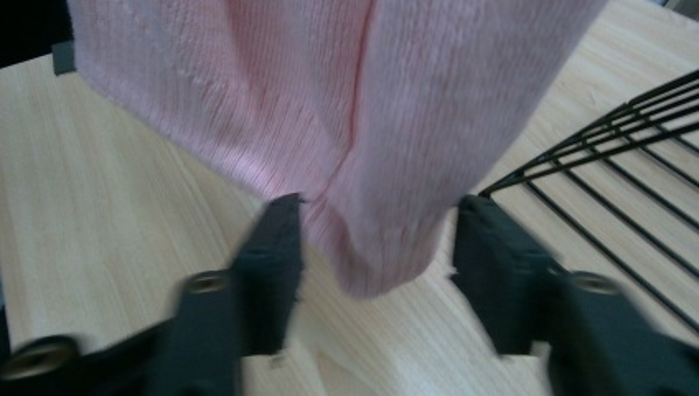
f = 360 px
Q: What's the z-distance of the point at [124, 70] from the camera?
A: 11.7 cm, roughly.
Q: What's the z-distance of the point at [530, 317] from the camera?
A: 7.2 cm, roughly.
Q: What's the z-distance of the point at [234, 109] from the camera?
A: 12.4 cm, roughly.
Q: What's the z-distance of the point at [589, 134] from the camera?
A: 26.1 cm, roughly.
